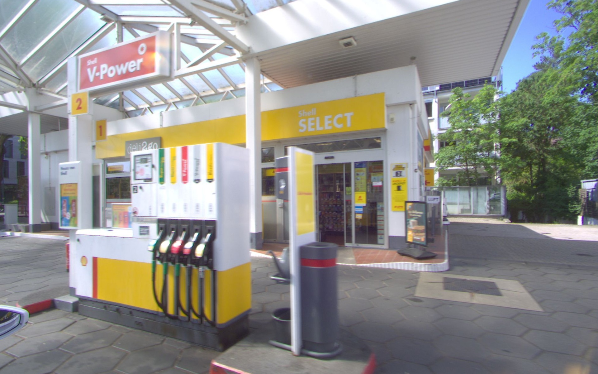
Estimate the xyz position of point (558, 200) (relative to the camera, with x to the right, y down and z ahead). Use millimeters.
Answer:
(19007, 571, 22419)

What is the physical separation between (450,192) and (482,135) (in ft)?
13.0

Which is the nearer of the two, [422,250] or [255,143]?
[422,250]

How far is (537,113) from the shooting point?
28127mm

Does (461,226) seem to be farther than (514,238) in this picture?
Yes

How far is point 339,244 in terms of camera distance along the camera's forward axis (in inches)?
330

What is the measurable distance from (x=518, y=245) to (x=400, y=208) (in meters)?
4.88

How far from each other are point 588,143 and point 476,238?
18.4m

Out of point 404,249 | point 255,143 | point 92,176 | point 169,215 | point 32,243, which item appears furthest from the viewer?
point 32,243

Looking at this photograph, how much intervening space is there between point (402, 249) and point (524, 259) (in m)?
2.82

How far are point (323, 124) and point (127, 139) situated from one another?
770 cm

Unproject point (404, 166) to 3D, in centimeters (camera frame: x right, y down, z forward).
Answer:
(251, -61, 730)

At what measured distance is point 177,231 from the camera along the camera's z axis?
10.3ft

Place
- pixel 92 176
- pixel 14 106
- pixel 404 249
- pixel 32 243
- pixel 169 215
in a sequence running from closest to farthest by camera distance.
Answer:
pixel 169 215, pixel 92 176, pixel 404 249, pixel 32 243, pixel 14 106

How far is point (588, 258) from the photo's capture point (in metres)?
7.45

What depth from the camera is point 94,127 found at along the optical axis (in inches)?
173

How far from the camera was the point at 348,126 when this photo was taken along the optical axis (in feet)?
25.0

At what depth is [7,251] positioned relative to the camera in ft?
27.7

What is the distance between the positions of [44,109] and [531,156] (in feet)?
133

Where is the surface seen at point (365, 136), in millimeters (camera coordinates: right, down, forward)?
(1674, -1369, 7720)

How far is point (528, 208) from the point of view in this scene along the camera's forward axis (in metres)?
29.8

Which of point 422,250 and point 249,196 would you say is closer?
point 249,196

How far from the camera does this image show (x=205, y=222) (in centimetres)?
295
